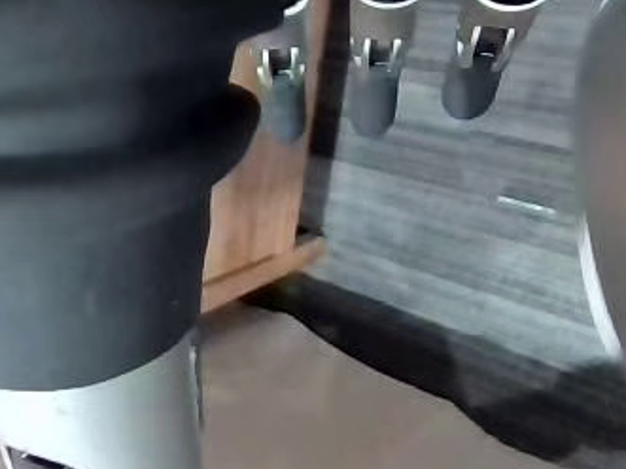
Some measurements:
### Is the distance from the camera to the point at [328, 220] greater than the distance to the point at [14, 180]? (yes/no)
Yes.

### Is the distance from the camera to the point at [324, 237] greater than the distance to the point at [169, 445]? (yes/no)
Yes.

### Is the distance from the camera to the point at [131, 345] greater than the distance to the point at [428, 131]? (yes/no)
No.

### distance from camera to the point at [8, 377] in inches? Leave out the unit.
2.5

